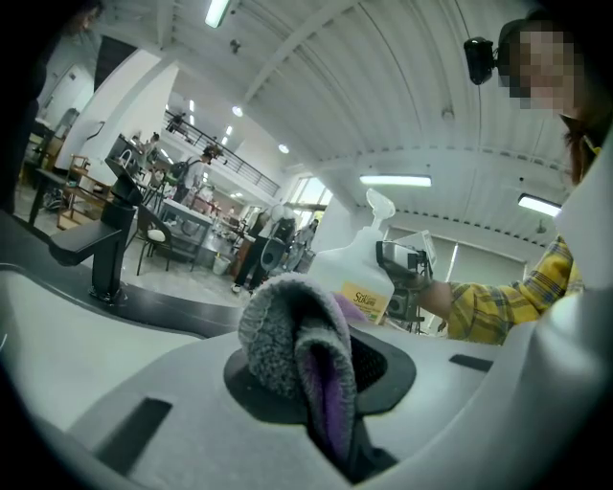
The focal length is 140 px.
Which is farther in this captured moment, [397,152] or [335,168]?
[335,168]

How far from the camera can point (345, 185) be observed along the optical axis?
3666 millimetres

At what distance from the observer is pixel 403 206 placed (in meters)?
3.223

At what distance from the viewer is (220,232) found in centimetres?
374.8

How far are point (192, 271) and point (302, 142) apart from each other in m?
3.052

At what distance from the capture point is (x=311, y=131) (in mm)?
2260

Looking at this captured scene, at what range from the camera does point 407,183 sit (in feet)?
6.412

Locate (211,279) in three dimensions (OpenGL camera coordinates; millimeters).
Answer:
(-1474, -520, -1844)

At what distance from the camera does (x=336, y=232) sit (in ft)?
15.343

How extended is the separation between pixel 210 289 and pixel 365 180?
3003mm

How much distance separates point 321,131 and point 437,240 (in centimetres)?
355.3

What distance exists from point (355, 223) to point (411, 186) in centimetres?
209.3

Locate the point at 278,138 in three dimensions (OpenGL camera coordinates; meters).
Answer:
(-0.636, 2.003, -2.337)

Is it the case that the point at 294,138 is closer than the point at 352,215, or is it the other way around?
the point at 294,138

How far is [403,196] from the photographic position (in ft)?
9.449

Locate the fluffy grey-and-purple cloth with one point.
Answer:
(293, 335)

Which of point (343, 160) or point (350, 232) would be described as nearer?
point (343, 160)

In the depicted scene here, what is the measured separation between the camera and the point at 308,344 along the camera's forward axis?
0.240 feet
